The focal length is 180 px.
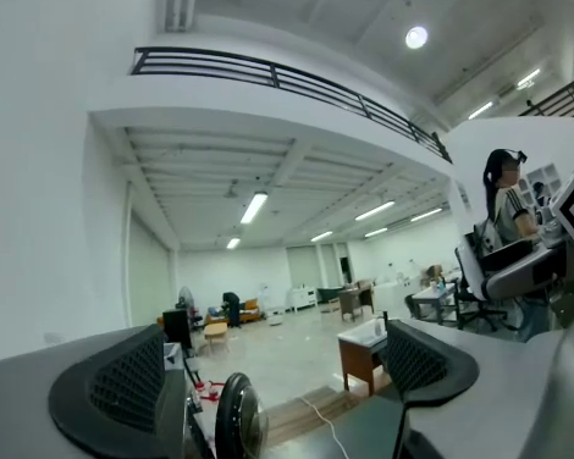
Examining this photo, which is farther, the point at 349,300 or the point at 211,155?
the point at 349,300

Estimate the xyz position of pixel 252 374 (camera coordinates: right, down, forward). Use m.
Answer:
(-0.485, 2.117, 2.236)

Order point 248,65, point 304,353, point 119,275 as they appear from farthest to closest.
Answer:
point 304,353 > point 248,65 > point 119,275

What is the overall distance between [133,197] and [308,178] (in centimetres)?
268.3

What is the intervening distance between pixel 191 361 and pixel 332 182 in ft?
11.606

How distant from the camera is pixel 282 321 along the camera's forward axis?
5238 millimetres

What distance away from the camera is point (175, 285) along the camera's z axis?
4.585 m

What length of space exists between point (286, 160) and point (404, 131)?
2.571 meters

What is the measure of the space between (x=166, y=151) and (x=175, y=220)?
219.0 cm

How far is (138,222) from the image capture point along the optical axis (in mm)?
2547

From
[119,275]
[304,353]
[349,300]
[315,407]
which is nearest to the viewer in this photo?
[315,407]

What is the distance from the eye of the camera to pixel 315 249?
674.8cm

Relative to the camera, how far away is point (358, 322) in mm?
3924

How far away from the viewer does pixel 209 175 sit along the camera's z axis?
7.946ft

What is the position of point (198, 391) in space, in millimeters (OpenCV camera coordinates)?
(-634, 1188, 991)

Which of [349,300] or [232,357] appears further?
[349,300]

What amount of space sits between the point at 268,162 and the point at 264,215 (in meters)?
1.941

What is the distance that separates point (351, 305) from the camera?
4.149 meters

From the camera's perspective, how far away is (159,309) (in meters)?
3.188

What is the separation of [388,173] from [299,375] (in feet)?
11.321

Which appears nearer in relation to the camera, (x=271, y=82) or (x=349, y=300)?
(x=271, y=82)

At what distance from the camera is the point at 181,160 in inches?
78.66

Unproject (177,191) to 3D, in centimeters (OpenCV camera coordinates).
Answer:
(-170.9, -62.0, 260.4)
